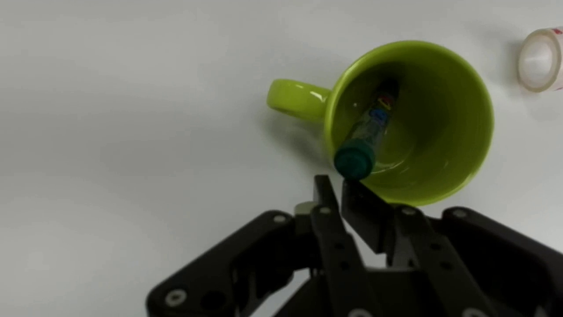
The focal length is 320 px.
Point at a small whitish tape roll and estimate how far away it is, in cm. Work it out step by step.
Position in the image: (539, 61)
Endpoints: (539, 29), (539, 92)
Size in the image = 92 − 29 = 63 px
Real size ≈ 4.3 cm
Distance = focal length × real size / size in the image = 320 × 4.3 / 63 = 21.8 cm
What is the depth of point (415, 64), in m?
0.190
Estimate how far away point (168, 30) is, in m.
0.256
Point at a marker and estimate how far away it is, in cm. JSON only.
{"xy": [374, 121], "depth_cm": 18.1}
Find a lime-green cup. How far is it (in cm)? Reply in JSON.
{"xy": [458, 132], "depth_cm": 18.8}
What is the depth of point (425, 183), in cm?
19.1
